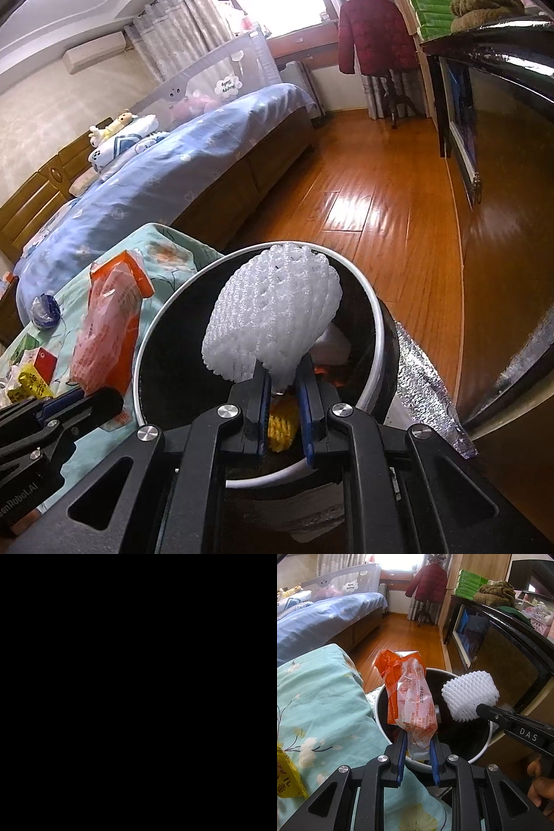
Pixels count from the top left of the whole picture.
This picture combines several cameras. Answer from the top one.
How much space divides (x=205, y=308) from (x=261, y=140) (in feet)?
3.61

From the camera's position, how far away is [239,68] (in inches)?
54.92

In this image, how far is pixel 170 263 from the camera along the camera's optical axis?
0.33 meters

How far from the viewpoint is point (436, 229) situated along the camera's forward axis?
804mm

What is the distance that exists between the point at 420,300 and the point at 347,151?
1173 mm

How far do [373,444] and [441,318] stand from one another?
663 millimetres

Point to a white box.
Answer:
[335,346]

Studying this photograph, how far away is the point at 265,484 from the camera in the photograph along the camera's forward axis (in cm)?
10.1

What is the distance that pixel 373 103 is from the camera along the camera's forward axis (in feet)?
5.69

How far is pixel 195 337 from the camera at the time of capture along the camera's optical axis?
9.89 inches

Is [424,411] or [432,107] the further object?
[432,107]

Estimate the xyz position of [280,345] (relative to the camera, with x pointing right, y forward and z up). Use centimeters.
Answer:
(0.1, 10.6, -2.8)

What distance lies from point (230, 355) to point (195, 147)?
91.3 cm

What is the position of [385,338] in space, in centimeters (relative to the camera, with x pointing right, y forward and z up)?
(6.1, 13.7, -3.4)

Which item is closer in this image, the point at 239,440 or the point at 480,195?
the point at 239,440

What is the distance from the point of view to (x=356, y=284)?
6.78 inches

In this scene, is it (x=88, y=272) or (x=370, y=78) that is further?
(x=370, y=78)

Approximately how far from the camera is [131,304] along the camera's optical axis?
0.15 m

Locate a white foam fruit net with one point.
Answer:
[275,320]
